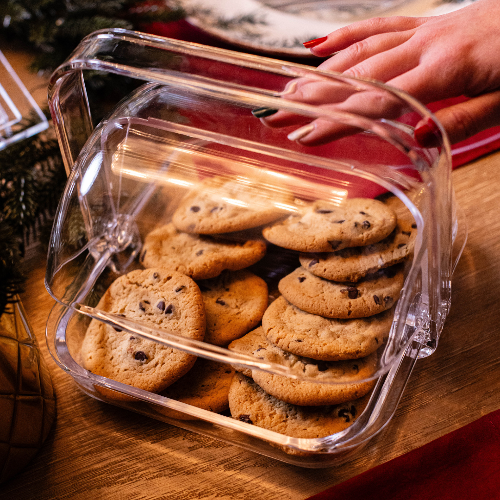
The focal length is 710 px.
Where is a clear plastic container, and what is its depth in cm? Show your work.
Position in the image: (244, 155)
Opposite edges: (55, 122), (448, 299)
Span in pixels = √((448 − 55)² + (299 − 122)²) = 431 px
Physical span ≈ 23.0 cm
Depth = focal length × physical span / span in pixels = 710 × 23.0 / 431 = 37.9 cm
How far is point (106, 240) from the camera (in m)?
0.430
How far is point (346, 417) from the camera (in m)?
0.357
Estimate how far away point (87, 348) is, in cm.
39.6
